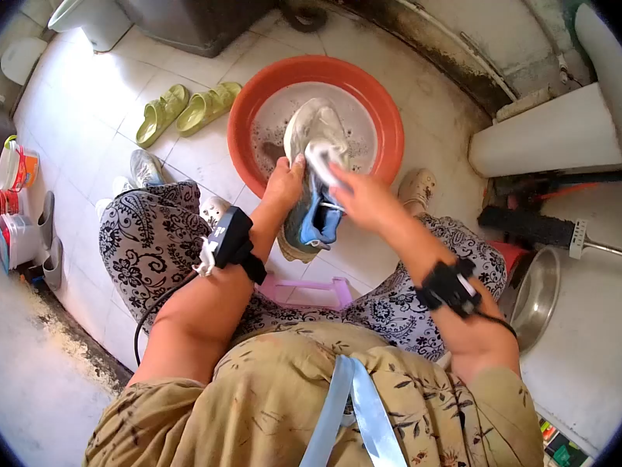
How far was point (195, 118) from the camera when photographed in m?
0.649

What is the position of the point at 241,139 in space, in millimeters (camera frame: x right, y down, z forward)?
(-184, -247, 581)

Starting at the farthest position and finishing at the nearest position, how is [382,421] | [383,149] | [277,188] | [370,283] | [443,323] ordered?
[370,283]
[383,149]
[277,188]
[443,323]
[382,421]

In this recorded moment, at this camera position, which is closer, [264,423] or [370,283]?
[264,423]

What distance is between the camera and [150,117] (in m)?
0.621

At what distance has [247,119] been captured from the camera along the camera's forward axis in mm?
582

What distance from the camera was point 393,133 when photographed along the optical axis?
0.600 meters

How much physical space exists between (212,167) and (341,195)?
0.534m

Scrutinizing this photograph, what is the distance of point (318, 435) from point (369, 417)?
4.8 cm

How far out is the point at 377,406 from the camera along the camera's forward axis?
158 millimetres

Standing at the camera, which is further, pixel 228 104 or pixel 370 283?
pixel 370 283

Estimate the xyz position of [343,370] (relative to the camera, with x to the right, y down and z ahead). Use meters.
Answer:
(0.031, 0.127, 0.195)

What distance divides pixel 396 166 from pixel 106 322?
1150 millimetres

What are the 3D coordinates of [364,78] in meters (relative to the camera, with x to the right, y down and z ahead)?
(0.152, -0.437, 0.564)

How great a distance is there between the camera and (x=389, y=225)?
11.15 inches

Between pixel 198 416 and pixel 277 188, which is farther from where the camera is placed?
pixel 277 188

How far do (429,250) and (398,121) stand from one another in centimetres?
47.9

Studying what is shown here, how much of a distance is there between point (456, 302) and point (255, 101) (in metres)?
0.640

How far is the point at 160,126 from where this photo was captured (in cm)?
62.0

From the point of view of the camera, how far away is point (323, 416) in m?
0.143

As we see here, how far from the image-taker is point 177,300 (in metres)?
0.229

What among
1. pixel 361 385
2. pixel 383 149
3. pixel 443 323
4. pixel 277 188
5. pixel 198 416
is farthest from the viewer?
pixel 383 149

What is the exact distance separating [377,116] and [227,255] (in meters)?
0.596
